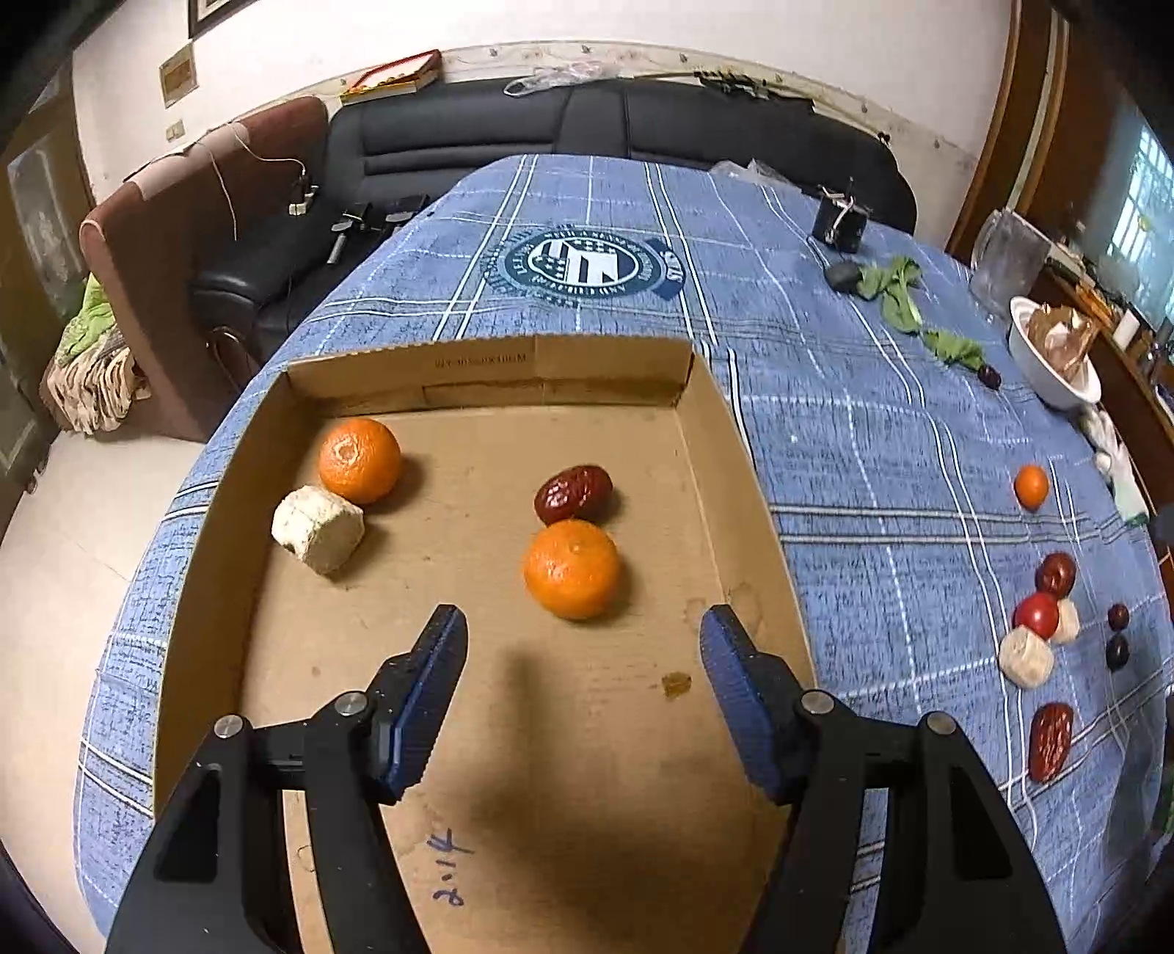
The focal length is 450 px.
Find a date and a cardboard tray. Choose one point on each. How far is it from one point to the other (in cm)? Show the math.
Date: pixel (573, 492), depth: about 16.7 cm
Cardboard tray: pixel (723, 441), depth: about 17.6 cm
Difference across the image: about 6.4 cm
Depth difference = 17.6 - 16.7 = 0.9 cm
Total distance = sqrt(difference across the image^2 + depth difference^2) = sqrt(6.4^2 + 0.9^2) = 6.5 cm
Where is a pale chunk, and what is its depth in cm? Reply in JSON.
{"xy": [318, 529], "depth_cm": 14.4}
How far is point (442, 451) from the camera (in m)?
0.20
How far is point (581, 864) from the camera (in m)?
0.11
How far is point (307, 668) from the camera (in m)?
0.14
